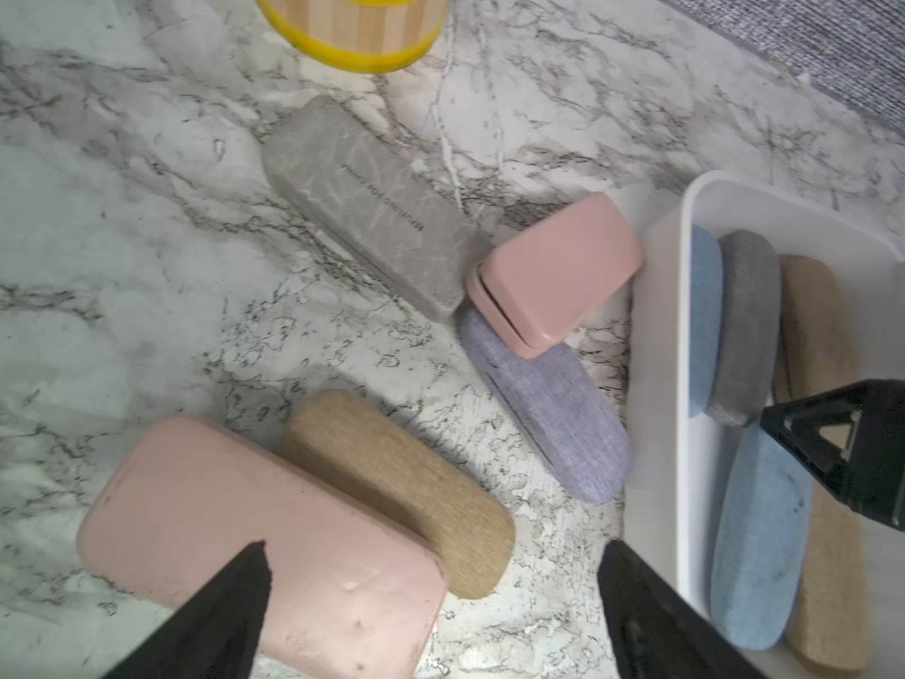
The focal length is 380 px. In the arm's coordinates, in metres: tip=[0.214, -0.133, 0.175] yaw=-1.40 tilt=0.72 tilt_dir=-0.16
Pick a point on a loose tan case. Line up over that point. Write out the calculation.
Loose tan case: at (401, 488)
Spot straight below the gripper: (363, 486)
Offset right in the picture ≈ 0.022 m
Offset up in the picture ≈ -0.002 m
Picture right, in the arm's axes = (cos(yaw), sin(yaw)) = (cos(-1.40), sin(-1.40)) = (0.170, -0.985)
Picture up, in the arm's axes = (-sin(yaw), cos(yaw)) = (0.985, 0.170)
Move = offset right × picture right + offset up × picture up = 0.022 × (0.170, -0.985) + (-0.002) × (0.985, 0.170) = (0.002, -0.022) m
Goal = tip + move = (0.214, -0.133) + (0.002, -0.022) = (0.216, -0.155) m
Length of the move = √(0.002² + (-0.022)²) = 0.022 m
Lined up before the move (within 0.02 m)? 0.022 ≥ 0.02, so no
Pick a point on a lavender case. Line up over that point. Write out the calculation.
Lavender case: at (548, 412)
Spot straight below the gripper: (363, 486)
Offset right in the picture ≈ 0.120 m
Offset up in the picture ≈ 0.040 m
Picture right, in the arm's axes = (cos(yaw), sin(yaw)) = (cos(-1.40), sin(-1.40)) = (0.170, -0.985)
Picture up, in the arm's axes = (-sin(yaw), cos(yaw)) = (0.985, 0.170)
Move = offset right × picture right + offset up × picture up = 0.120 × (0.170, -0.985) + 0.040 × (0.985, 0.170) = (0.060, -0.111) m
Goal = tip + move = (0.214, -0.133) + (0.060, -0.111) = (0.274, -0.244) m
Length of the move = √(0.060² + (-0.111)²) = 0.126 m
Lined up before the move (within 0.02 m)? 0.126 ≥ 0.02, so no
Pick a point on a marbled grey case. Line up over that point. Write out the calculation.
Marbled grey case: at (371, 205)
Spot straight below the gripper: (363, 486)
Offset right in the picture ≈ 0.001 m
Offset up in the picture ≈ 0.165 m
Picture right, in the arm's axes = (cos(yaw), sin(yaw)) = (cos(-1.40), sin(-1.40)) = (0.170, -0.985)
Picture up, in the arm's axes = (-sin(yaw), cos(yaw)) = (0.985, 0.170)
Move = offset right × picture right + offset up × picture up = 0.001 × (0.170, -0.985) + 0.165 × (0.985, 0.170) = (0.163, 0.027) m
Goal = tip + move = (0.214, -0.133) + (0.163, 0.027) = (0.377, -0.106) m
Length of the move = √(0.163² + 0.027²) = 0.165 m
Lined up before the move (within 0.02 m)? 0.165 ≥ 0.02, so no
